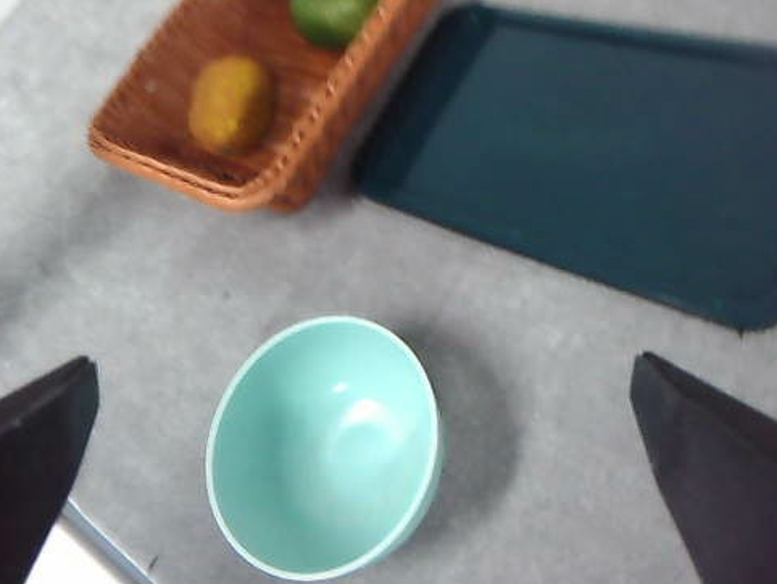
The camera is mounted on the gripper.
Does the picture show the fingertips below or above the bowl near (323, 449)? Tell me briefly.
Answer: The fingertips appear above the bowl near (323, 449) in the picture.
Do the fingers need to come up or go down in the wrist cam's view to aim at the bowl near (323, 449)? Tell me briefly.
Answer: Down in the wrist-cam view.
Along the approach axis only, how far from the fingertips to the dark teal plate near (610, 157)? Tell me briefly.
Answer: Close to 11 in.
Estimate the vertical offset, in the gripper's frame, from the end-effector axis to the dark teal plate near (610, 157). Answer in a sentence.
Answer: It's 2 in down.
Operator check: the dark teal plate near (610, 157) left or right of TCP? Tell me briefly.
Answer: Hmm, right.
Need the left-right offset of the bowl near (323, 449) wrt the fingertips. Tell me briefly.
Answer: Should be 1 in to the left.
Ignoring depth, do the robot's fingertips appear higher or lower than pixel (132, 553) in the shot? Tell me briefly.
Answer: The robot's fingertips are higher in the shot.
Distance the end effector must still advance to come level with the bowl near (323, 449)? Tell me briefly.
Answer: About 8 in.
